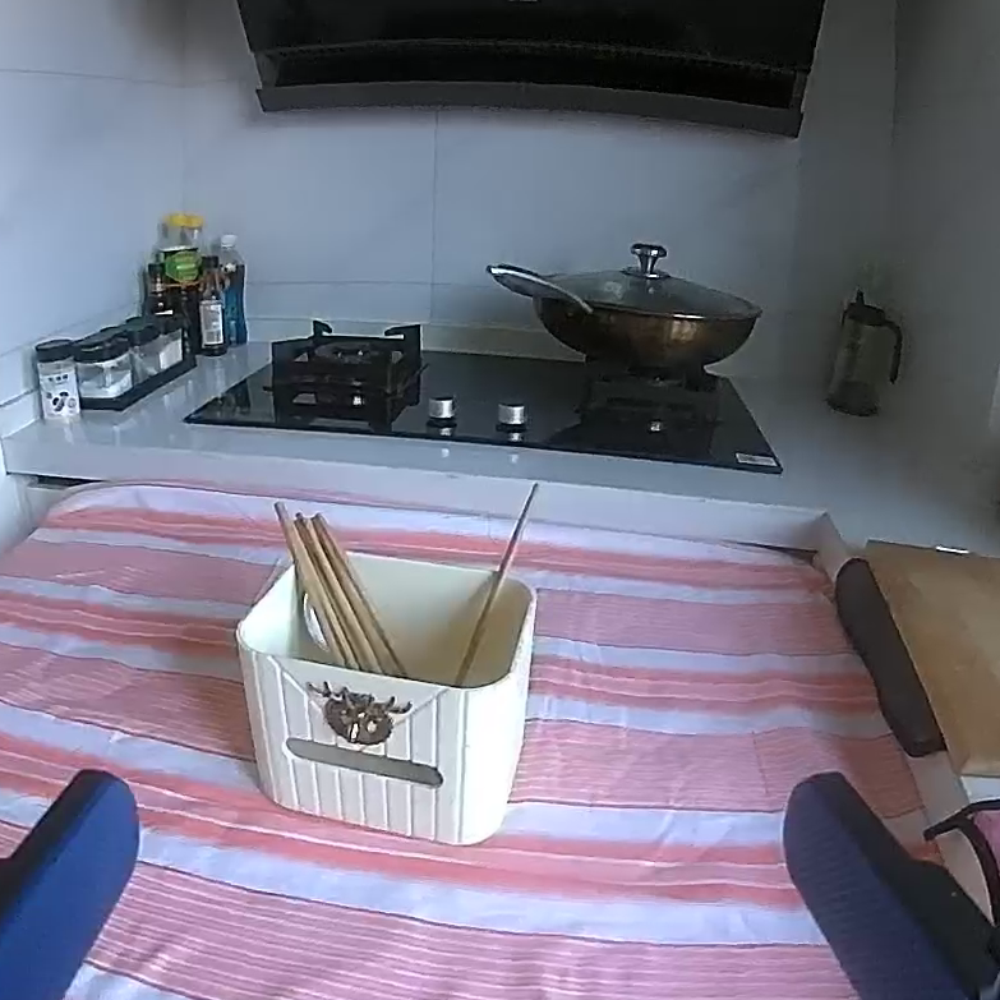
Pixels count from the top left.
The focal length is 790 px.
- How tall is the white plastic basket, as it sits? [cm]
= 12
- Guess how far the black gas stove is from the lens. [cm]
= 109
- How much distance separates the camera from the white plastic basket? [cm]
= 43
